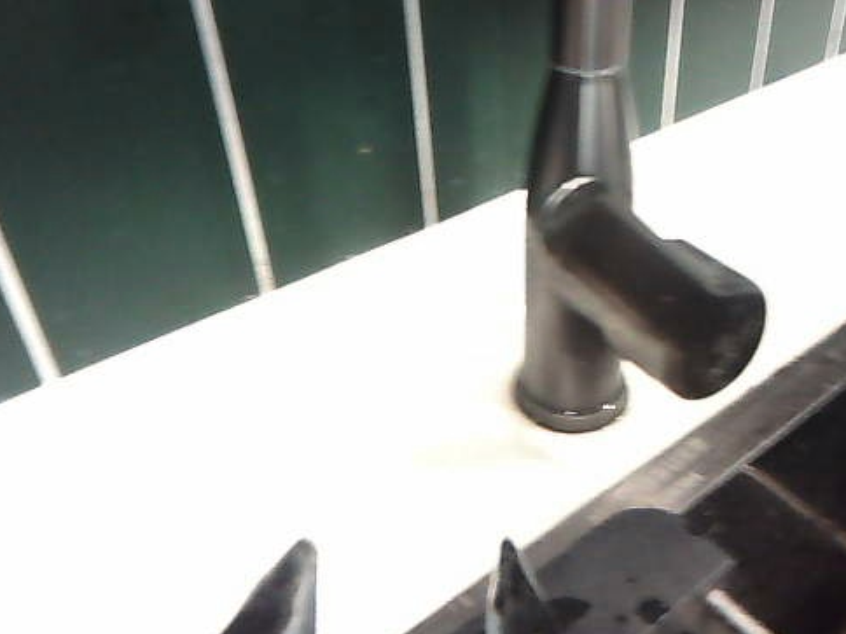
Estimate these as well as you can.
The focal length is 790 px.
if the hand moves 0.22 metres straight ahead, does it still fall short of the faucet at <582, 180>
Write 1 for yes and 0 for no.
0
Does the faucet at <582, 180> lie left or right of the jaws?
For the faucet at <582, 180>, it's right.
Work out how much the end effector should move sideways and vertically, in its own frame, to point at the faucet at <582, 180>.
Move the gripper 0.040 metres right and 0.026 metres down.
